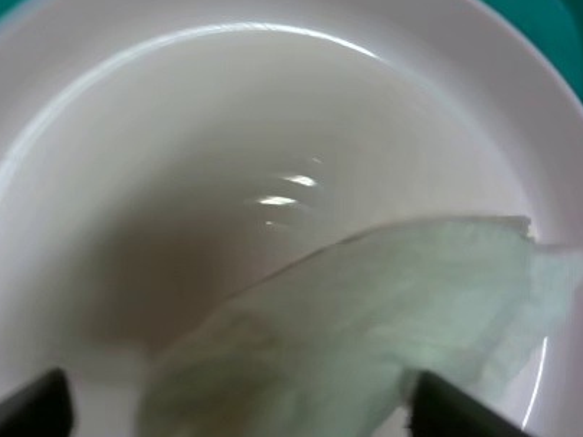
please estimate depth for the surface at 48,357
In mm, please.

115 mm.

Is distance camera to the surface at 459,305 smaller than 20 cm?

Yes.

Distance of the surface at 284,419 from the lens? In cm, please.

11.9 cm.

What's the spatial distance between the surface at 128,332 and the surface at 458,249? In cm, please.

9.1 cm.

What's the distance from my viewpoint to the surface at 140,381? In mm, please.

120 mm.

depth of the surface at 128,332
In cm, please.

12.1 cm.

